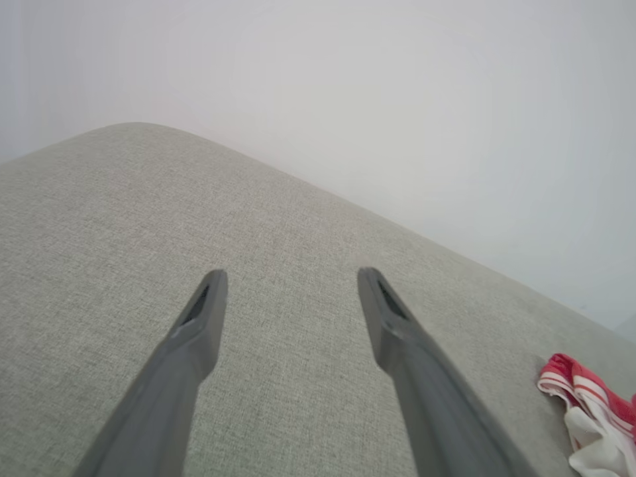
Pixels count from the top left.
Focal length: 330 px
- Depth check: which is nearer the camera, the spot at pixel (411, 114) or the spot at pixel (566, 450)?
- the spot at pixel (566, 450)
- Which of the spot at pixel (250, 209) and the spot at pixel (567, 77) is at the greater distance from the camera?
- the spot at pixel (567, 77)
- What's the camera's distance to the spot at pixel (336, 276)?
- roughly 29.1cm
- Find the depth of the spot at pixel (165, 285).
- roughly 21.4cm
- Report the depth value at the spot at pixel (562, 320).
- roughly 42.6cm
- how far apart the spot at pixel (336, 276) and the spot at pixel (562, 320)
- roughly 32.6cm
